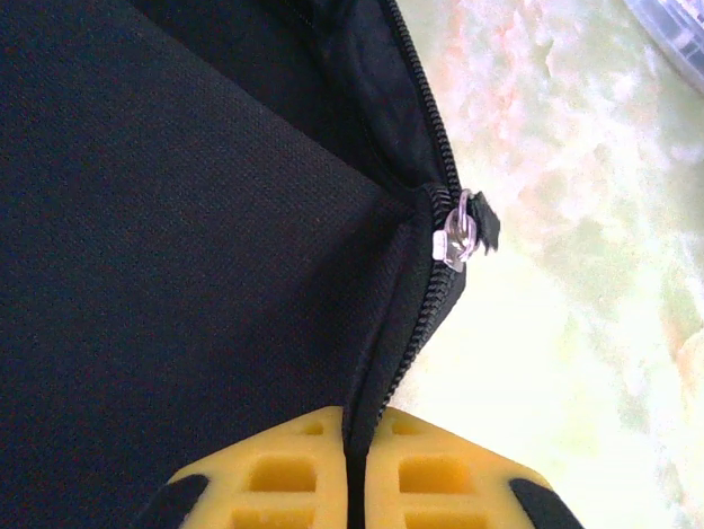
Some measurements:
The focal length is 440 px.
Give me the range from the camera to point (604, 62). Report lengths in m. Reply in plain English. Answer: I'd estimate 0.268 meters.
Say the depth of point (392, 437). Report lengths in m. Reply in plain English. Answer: The depth is 0.077 meters.
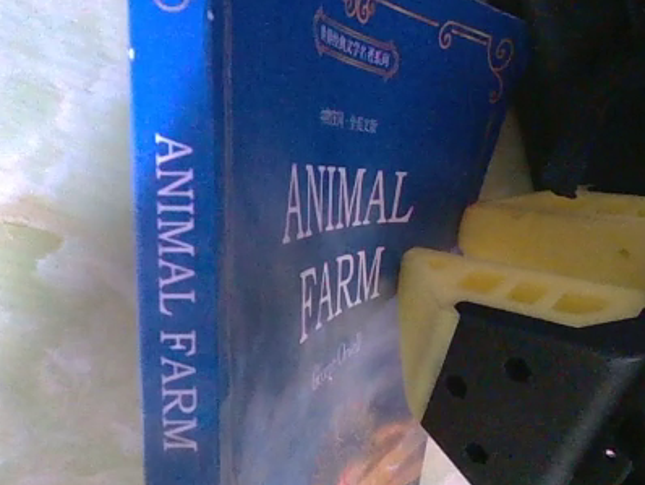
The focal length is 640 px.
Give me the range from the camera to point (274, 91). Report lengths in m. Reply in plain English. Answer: I'd estimate 0.087 meters.
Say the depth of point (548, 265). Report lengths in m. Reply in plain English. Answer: The depth is 0.171 meters.
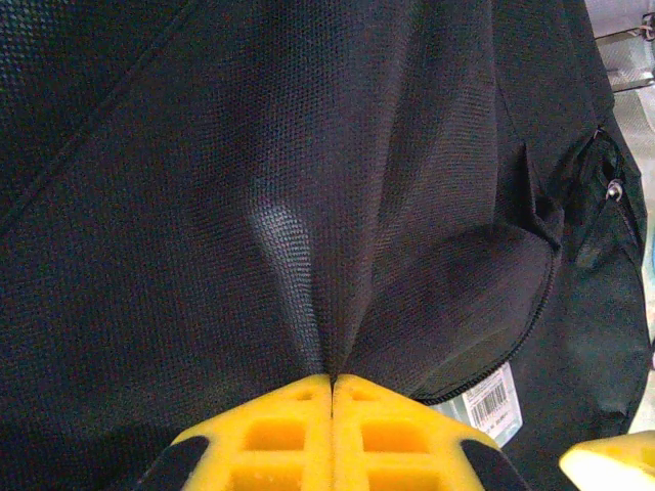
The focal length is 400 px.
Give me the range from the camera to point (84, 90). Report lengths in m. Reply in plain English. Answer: I'd estimate 0.077 meters.
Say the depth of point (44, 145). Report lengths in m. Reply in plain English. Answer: The depth is 0.074 meters.
